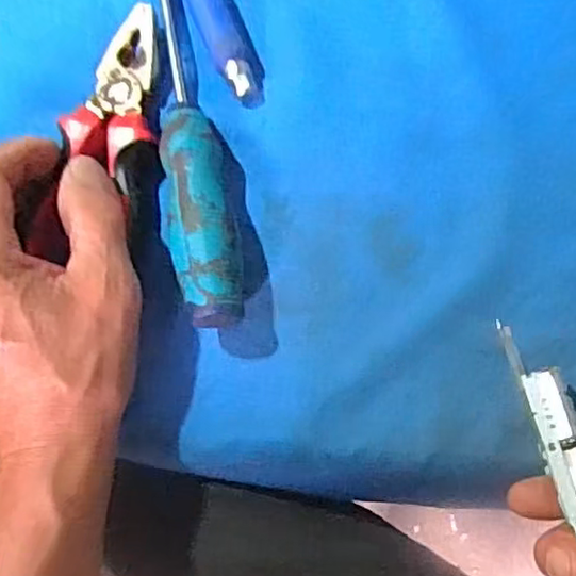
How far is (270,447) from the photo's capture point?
33.2 centimetres

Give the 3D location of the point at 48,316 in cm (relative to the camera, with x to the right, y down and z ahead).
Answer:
(-9.5, 1.5, 30.8)

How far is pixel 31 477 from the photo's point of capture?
296mm

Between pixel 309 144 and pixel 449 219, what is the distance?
8.2 cm

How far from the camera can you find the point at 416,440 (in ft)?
1.05

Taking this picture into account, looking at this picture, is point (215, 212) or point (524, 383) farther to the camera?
point (215, 212)

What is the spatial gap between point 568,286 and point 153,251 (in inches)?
7.99

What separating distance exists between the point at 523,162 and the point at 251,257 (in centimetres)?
14.2

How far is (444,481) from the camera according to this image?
0.31 metres

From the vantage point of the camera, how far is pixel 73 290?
317 millimetres

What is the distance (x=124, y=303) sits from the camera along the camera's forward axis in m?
0.32

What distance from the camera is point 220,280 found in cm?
32.6

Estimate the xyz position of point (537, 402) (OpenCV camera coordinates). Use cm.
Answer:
(11.1, 5.1, 29.0)

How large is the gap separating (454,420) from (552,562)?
0.08 meters

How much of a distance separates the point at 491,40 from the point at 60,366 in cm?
25.6

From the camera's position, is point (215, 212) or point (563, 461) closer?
point (563, 461)

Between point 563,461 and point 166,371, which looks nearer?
point 563,461

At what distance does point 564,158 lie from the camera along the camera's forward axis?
337 mm

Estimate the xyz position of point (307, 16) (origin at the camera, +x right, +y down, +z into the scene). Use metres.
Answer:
(0.013, -0.135, 0.380)

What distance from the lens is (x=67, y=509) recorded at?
0.958ft

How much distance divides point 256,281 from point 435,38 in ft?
0.50
